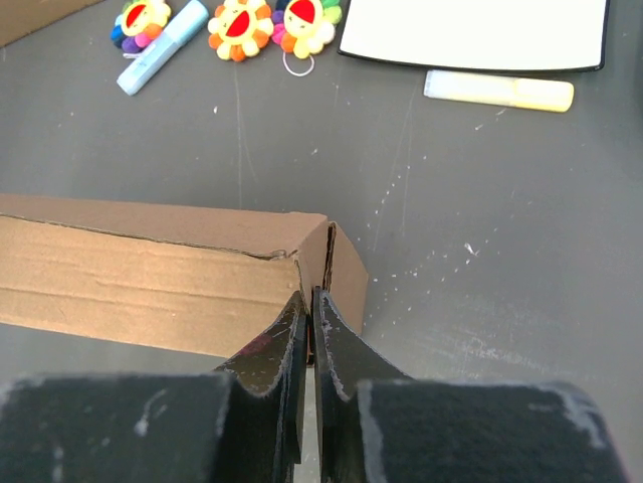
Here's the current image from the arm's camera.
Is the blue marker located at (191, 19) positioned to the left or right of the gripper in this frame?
left

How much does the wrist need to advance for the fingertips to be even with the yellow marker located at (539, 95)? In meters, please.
0.214 meters

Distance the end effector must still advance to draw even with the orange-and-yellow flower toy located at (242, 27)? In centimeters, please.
32.0 centimeters

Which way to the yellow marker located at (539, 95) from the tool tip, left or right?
right

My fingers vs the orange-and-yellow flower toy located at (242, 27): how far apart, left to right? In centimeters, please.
7.1 centimeters to the left

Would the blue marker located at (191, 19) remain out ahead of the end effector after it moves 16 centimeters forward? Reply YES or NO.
YES

